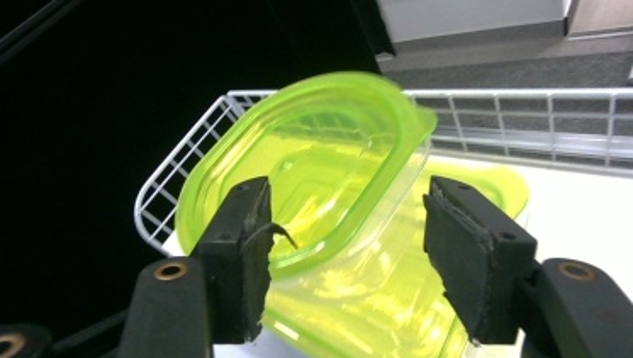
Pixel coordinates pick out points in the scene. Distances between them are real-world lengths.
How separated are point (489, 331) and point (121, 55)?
3.870 ft

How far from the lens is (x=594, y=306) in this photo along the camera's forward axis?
0.057 meters

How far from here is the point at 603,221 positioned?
0.592 feet

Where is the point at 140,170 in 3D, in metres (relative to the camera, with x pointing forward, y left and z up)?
(1.111, 0.531, 0.025)

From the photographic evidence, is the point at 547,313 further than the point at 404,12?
No

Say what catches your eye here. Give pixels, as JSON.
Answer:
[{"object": "translucent green container", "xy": [324, 177]}]

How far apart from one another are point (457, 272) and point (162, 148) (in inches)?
46.50

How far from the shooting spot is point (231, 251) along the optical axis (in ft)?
0.239

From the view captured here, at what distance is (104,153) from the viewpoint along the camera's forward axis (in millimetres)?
1040

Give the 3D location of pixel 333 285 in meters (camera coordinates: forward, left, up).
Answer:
(0.184, -0.009, -0.054)

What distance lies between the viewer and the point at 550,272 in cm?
6.5

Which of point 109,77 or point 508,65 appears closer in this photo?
point 109,77

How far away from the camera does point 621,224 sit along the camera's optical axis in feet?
0.576

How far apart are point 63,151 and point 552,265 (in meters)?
1.155

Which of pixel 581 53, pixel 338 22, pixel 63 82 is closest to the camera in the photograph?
pixel 63 82

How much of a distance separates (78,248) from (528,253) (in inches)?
47.52

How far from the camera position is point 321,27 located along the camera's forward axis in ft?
4.008

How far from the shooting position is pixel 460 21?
160.9 cm
